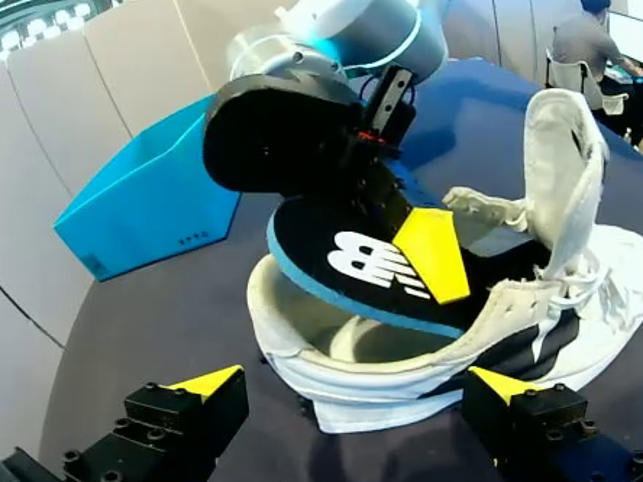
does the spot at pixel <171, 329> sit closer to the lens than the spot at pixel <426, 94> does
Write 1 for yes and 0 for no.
1
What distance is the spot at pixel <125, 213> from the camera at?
35.5 cm
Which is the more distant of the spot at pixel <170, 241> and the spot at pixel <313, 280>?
The spot at pixel <170, 241>
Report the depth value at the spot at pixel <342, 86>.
20.2 cm
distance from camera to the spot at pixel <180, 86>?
218.1 cm
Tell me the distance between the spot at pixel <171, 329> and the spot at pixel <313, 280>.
27.9 cm
